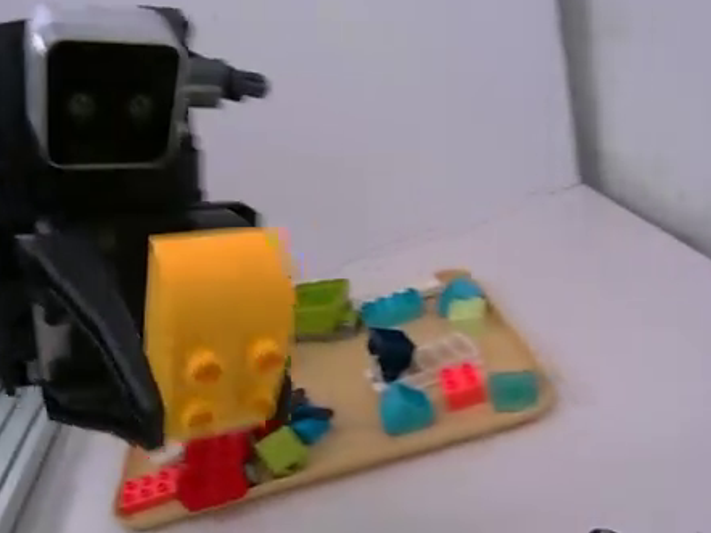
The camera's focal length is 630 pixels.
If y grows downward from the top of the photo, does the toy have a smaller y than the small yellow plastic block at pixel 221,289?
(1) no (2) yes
1
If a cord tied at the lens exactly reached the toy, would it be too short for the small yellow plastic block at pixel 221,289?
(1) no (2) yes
1
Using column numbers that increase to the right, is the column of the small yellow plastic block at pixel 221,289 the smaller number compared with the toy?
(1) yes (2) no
1
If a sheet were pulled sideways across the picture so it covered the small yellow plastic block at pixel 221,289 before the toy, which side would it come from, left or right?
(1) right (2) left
2
